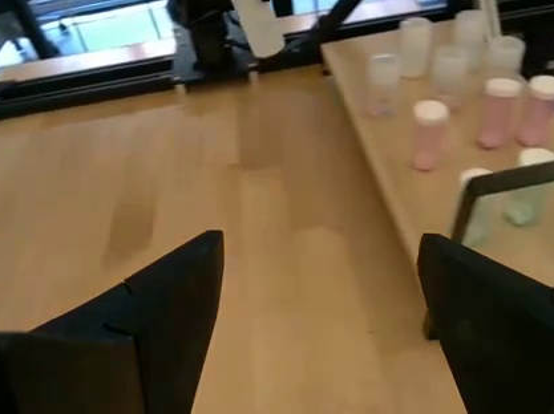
- What forward distance along the approach axis separates the fingertips from the pink bottle at [502, 89] in inches? Format: JSON
- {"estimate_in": 10.6}
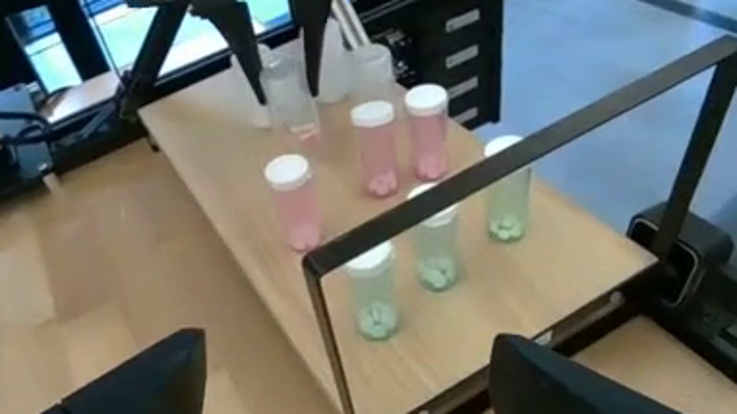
- What forward distance along the approach axis separates the fingertips from the small round bottle at [513, 221] in inches? Format: JSON
- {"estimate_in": 10.4}
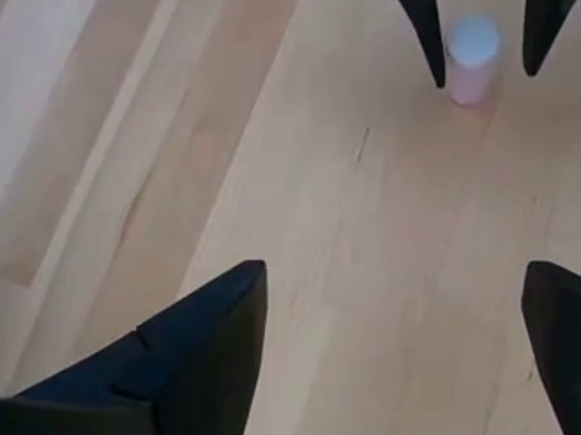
- What forward distance along the approach axis separates the fingertips from the pinkish bottle at [475, 39] in inches? Format: JSON
- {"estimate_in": 7.7}
